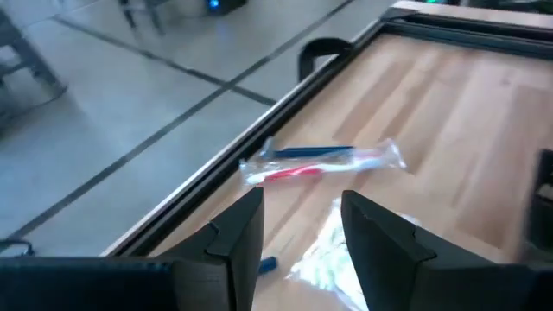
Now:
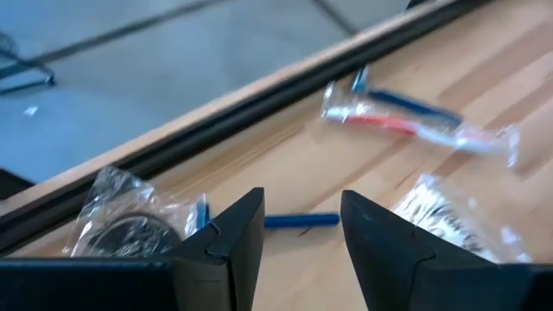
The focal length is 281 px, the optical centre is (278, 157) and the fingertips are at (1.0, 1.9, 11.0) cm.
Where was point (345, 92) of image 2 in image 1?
[259, 162]
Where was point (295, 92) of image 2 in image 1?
[218, 173]
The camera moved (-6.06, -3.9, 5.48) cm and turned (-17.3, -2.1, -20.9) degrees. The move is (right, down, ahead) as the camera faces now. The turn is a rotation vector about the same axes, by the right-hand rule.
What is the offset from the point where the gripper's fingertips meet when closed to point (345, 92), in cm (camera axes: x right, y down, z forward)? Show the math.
Same point in image 1: (259, 162)
Lens distortion: small
With the camera's turn undone = (259, 162) rotated by (17.3, 2.1, 20.9) degrees = (284, 71)
Shift in x = 284 - 345 = -61 px
Pixels from centre = 284 - 278 = 6 px
Depth = (focal length × move right - pixels from centre × move ahead) / shift = (281 × (-6.06) - 6 × 5.48) / (-61) = (-1702.86 - 32.88) / (-61) = -1735.74 / (-61) = 28.5 cm
Right of the camera = (x - centre x) × depth / focal length = (345 - 278) × 28.5 / 281 = 6.8 cm
Down from the camera = (y - centre y) × depth / focal length = (92 - 157) × 28.5 / 281 = -6.6 cm
Offset = (right, down, depth) - fingertips = (6.8, -6.6, 28.5) - (1.0, 1.9, 11.0) = (5.8, -8.5, 17.5) cm
Between the fingers? no
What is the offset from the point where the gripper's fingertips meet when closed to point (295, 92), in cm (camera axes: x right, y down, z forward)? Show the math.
Same point in image 1: (218, 173)
Lens distortion: small
With the camera's turn undone = (218, 173) rotated by (17.3, 2.1, 20.9) degrees = (240, 67)
Shift in x = 240 - 295 = -55 px
Pixels from centre = 240 - 278 = -38 px
Depth = (focal length × move right - pixels from centre × move ahead) / shift = (281 × (-6.06) - (-38) × 5.48) / (-55) = (-1702.86 - (-208.24)) / (-55) = -1494.62 / (-55) = 27.2 cm
Right of the camera = (x - centre x) × depth / focal length = (295 - 278) × 27.2 / 281 = 1.6 cm
Down from the camera = (y - centre y) × depth / focal length = (92 - 157) × 27.2 / 281 = -6.3 cm
Offset = (right, down, depth) - fingertips = (1.6, -6.3, 27.2) - (1.0, 1.9, 11.0) = (0.6, -8.2, 16.2) cm
Between the fingers? no
